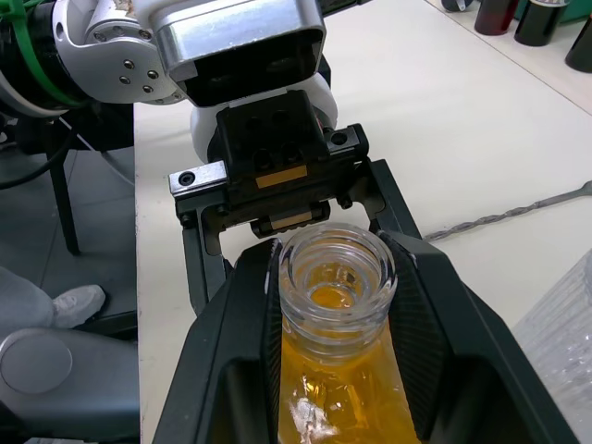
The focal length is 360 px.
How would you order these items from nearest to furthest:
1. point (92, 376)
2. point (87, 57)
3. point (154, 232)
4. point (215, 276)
point (215, 276) < point (87, 57) < point (154, 232) < point (92, 376)

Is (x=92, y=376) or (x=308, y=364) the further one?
(x=92, y=376)

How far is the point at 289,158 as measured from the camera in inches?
5.07

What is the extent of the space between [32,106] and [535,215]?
0.328m

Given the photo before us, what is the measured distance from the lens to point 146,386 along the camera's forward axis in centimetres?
18.6

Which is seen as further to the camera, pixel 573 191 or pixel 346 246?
pixel 573 191

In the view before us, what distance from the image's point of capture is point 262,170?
0.126 meters

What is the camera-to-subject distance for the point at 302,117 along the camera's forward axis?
0.421 feet

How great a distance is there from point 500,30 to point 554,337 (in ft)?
1.364

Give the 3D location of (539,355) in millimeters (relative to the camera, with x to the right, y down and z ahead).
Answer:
(93, 53, 139)

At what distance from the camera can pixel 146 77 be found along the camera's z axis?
198 mm

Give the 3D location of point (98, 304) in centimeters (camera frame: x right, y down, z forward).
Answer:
(-54.3, 23.6, 99.1)

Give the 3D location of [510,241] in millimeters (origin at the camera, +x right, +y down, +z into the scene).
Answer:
(142, 15, 240)

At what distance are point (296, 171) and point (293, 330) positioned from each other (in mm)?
63

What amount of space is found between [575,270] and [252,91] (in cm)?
12.5

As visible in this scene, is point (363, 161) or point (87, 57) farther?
point (87, 57)

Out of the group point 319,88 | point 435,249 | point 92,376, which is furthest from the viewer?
point 92,376

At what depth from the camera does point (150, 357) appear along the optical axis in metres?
0.197

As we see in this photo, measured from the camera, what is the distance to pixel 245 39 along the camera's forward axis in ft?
0.280

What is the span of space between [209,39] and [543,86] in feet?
1.275

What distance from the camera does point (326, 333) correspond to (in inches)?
3.21

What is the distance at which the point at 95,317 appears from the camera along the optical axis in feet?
3.278

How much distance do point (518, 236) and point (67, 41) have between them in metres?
0.287
